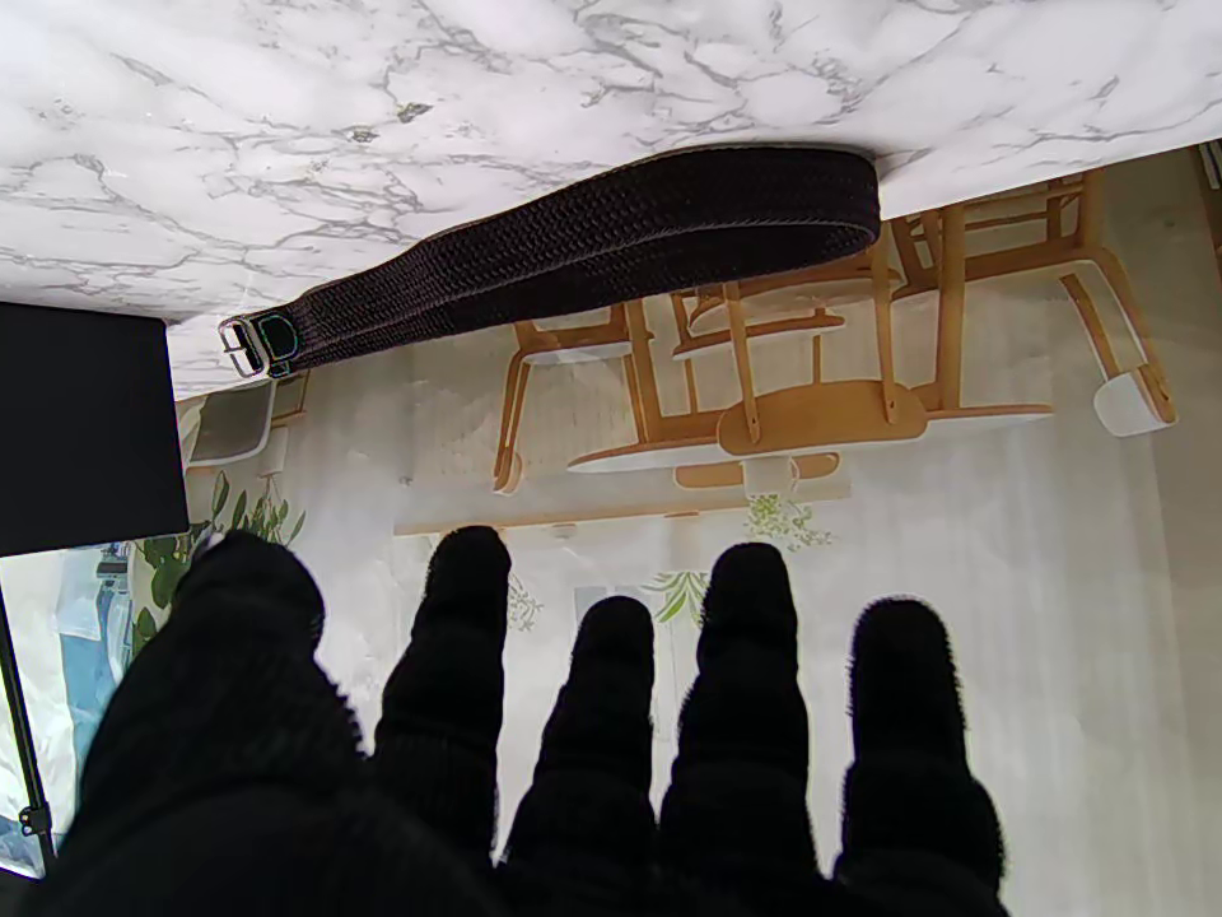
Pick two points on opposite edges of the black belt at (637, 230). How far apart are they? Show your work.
Physical size ≈ 36.7 cm
Endpoints: (274, 307), (876, 181)
Size in pixels = √((876 − 274)² + (307 − 181)²) = 615 px
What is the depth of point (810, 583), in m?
0.629
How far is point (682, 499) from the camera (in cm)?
67.2
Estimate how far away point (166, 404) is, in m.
0.470
